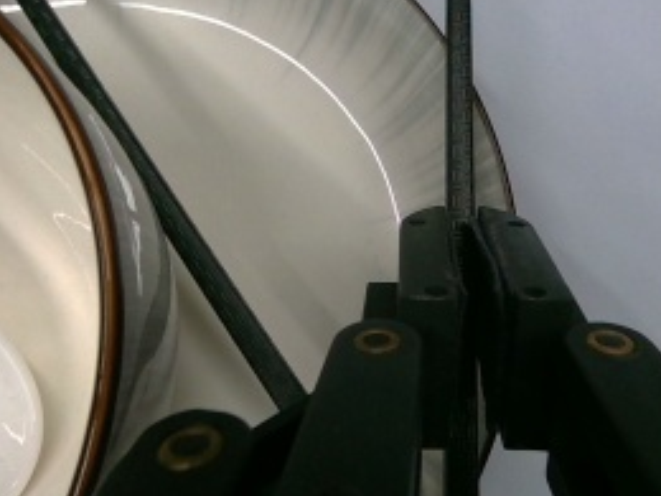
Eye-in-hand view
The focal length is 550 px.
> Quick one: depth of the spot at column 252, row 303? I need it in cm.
13.1 cm
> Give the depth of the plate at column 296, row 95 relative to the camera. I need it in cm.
13.6 cm
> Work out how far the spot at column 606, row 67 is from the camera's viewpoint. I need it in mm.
145 mm
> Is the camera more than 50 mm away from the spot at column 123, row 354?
yes
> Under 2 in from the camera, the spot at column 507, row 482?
no
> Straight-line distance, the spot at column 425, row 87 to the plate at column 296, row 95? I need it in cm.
3.4 cm
